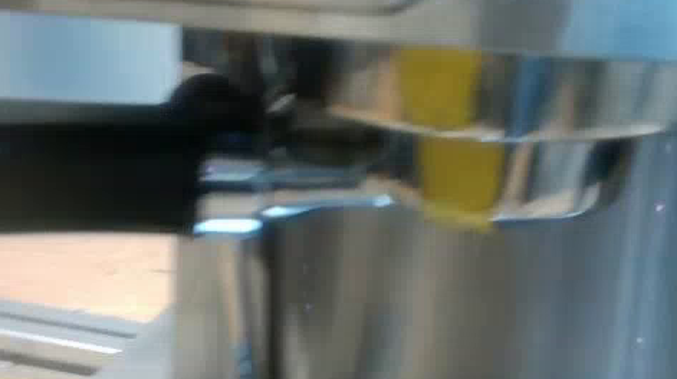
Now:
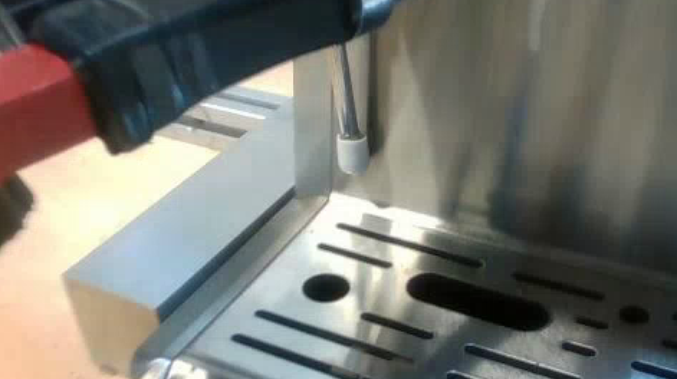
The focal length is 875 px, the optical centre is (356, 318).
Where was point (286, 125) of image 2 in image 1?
[152, 363]
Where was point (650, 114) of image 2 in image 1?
[630, 368]
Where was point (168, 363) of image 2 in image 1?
out of view
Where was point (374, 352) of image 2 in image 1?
out of view
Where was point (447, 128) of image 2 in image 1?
out of view
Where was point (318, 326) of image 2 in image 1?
out of view
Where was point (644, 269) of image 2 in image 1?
out of view
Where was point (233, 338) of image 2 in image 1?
out of view
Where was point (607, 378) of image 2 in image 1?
out of view
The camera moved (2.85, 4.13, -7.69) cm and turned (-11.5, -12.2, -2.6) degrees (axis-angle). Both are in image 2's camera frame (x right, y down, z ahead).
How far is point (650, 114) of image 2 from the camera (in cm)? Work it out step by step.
Same point in image 1: (630, 368)
Lens distortion: small
Without the rotation = (630, 368) rotated by (11.5, 12.2, 2.6) degrees = (858, 205)
Shift in x = 858 − 650 = 208 px
Pixels from centre = 858 − 356 = 502 px
Depth = (focal length × move right − pixels from centre × move ahead) / shift = (875 × 2.85 − 502 × (-7.69)) / 208 = (2493.75 − (-3860.38)) / 208 = 6354.13 / 208 = 30.5 cm
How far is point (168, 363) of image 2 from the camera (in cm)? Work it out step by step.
Same point in image 1: out of view, so can't triangulate
Depth ≈ 31.4 cm
